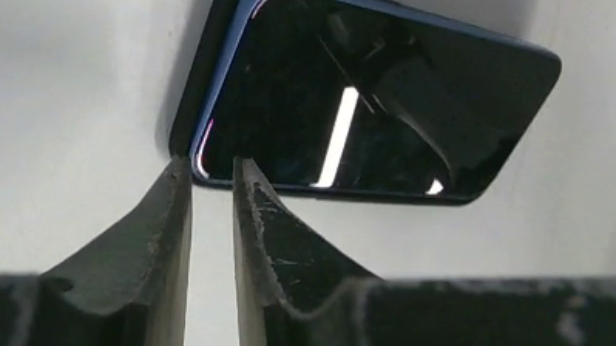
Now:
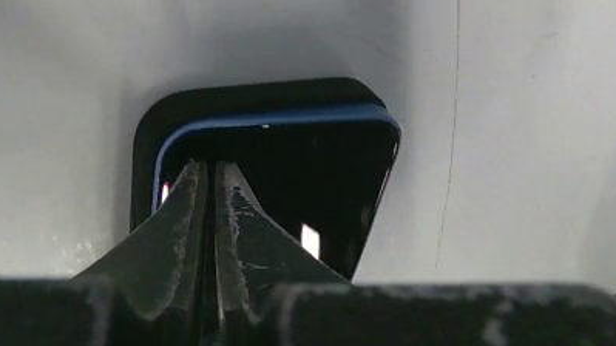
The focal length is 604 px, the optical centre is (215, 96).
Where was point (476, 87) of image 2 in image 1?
[565, 15]
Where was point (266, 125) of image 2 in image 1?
moved
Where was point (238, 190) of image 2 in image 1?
on the gripper
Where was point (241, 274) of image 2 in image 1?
on the gripper
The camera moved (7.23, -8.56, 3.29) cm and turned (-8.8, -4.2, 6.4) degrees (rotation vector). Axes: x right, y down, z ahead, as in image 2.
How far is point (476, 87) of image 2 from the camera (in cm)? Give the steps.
Same point in image 1: (565, 15)
Lens distortion: small
With the camera's turn undone = (565, 15) rotated by (8.8, 4.2, -6.4) degrees = (625, -134)
Disparity in y = -134 − 87 = -221 px
Pixels from centre = -134 − 96 = -230 px
Depth = (focal length × move down − pixels from centre × move ahead) ÷ disparity = (604 × (-8.56) − (-230) × 3.29) ÷ (-221) = (-5170.24 − (-756.7)) ÷ (-221) = -4413.54 ÷ (-221) = 20.0 cm
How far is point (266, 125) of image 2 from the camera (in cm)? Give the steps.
Same point in image 1: it moved, so can't triangulate
Depth ≈ 15.3 cm
